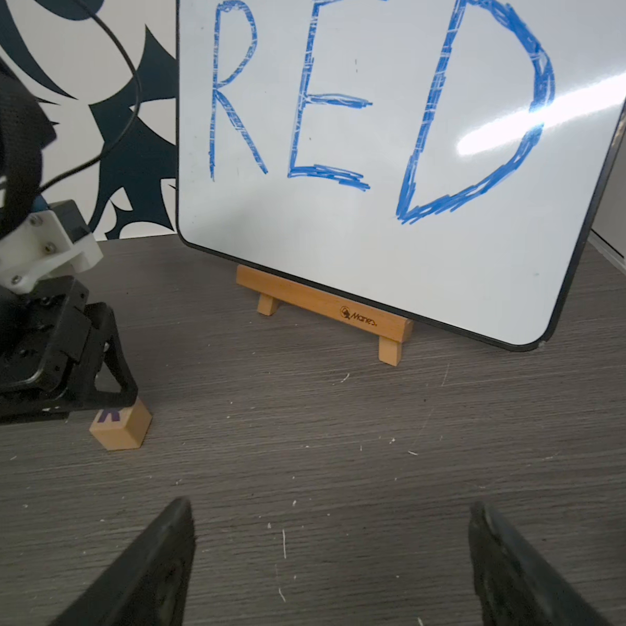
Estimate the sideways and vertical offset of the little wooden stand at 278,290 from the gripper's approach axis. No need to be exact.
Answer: Left 69 millimetres / down 49 millimetres.
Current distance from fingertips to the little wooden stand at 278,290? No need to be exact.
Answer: 278 millimetres.
